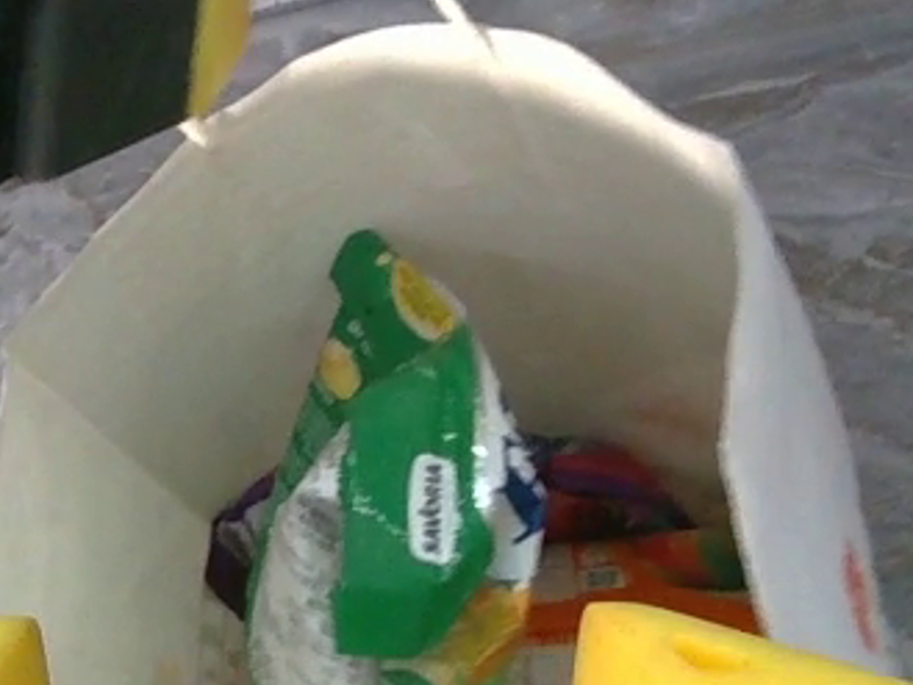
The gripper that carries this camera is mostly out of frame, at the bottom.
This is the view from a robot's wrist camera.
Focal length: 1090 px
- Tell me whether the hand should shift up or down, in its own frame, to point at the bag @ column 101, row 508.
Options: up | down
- down
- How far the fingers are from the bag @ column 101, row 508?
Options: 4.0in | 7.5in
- 7.5in
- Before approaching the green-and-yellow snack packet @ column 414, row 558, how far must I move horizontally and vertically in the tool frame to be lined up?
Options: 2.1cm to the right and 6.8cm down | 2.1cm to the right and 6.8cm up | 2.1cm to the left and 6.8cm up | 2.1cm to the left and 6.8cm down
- 2.1cm to the right and 6.8cm down
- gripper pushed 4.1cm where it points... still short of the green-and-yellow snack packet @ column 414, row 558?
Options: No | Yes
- Yes
